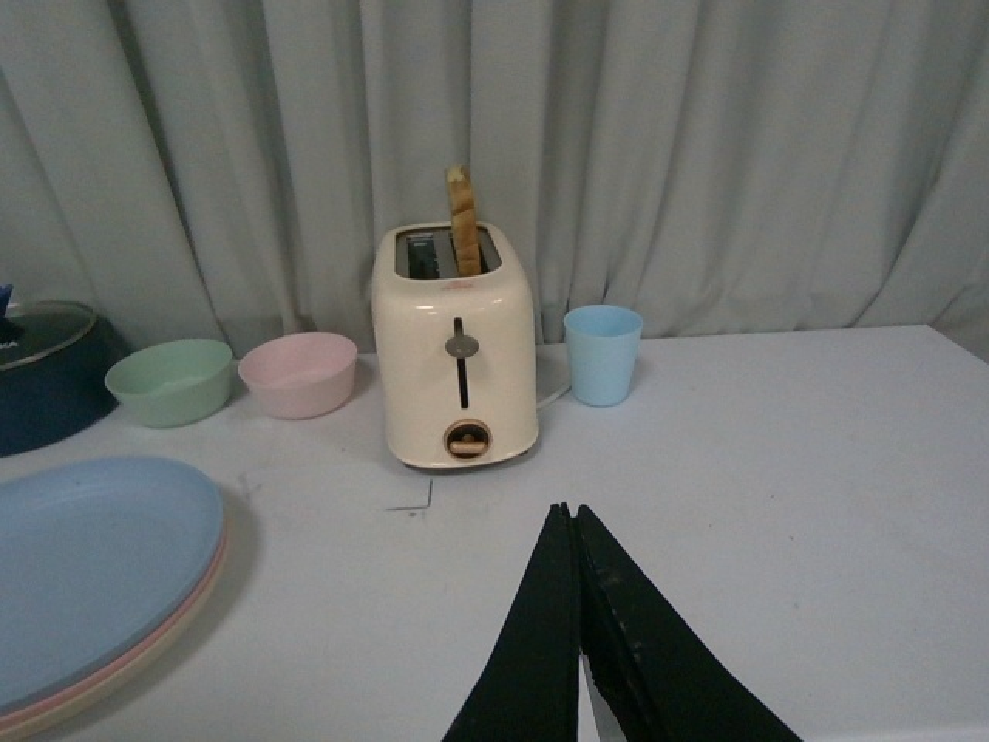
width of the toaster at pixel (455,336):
125 mm
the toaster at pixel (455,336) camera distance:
458 mm
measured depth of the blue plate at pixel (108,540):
466 mm
